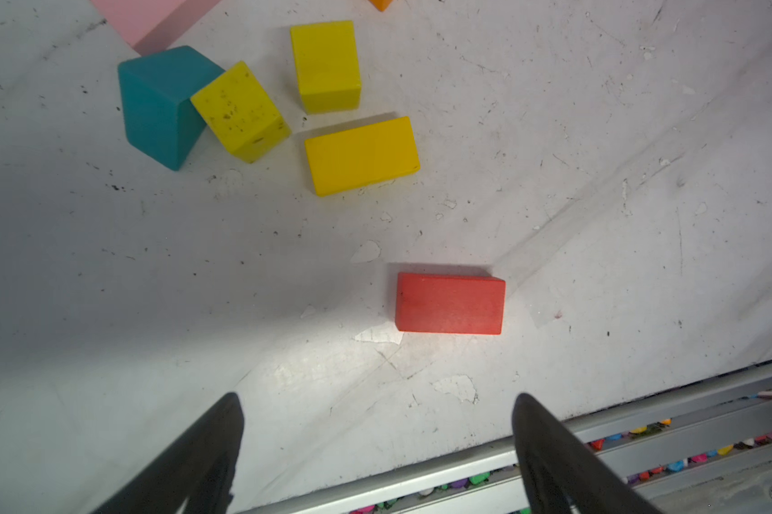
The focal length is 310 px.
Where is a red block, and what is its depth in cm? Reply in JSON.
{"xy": [444, 304], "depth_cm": 17.2}
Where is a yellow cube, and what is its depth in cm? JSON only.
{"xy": [233, 104], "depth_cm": 14.0}
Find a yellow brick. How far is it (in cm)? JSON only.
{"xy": [369, 155], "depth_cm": 16.3}
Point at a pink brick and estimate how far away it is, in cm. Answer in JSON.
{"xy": [151, 4], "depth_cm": 14.9}
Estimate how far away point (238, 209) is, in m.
0.171
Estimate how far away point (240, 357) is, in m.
0.174
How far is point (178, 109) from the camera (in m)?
0.141
